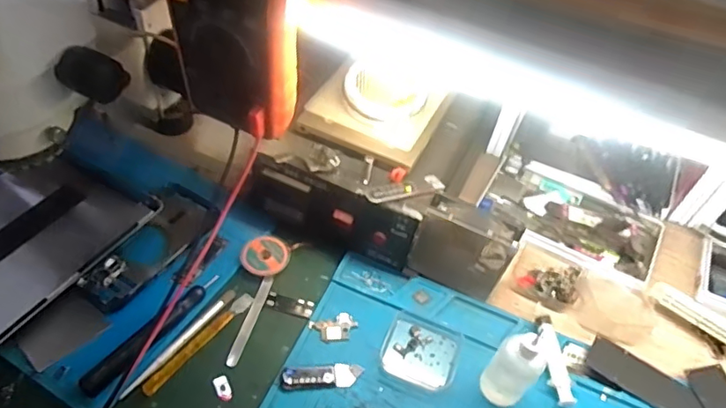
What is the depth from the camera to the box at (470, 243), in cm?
48.8
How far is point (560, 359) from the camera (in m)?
0.46
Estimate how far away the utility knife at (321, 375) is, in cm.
45.6
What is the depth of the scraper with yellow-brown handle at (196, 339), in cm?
46.7
